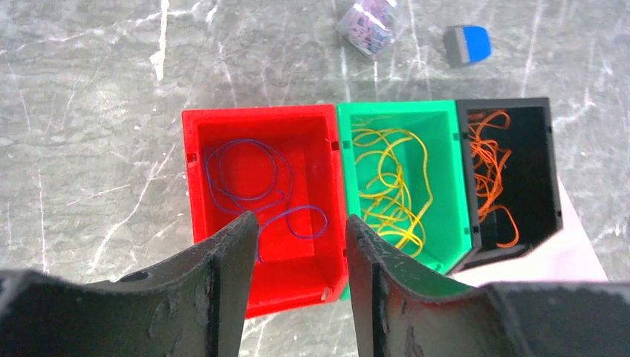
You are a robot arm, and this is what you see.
Which side should I shove the green bin at pixel <439, 123> from, right or left, so it slides out of the frame across the more distant side edge? Answer: Right
Viewing the camera frame through a mirror by mistake, on which side of the gripper would the blue block at pixel <468, 42> seem to be, right or left? Answer: Left
To make the centring error on the blue block at pixel <468, 42> worse, should the camera be rotated left or right? Answer: Left
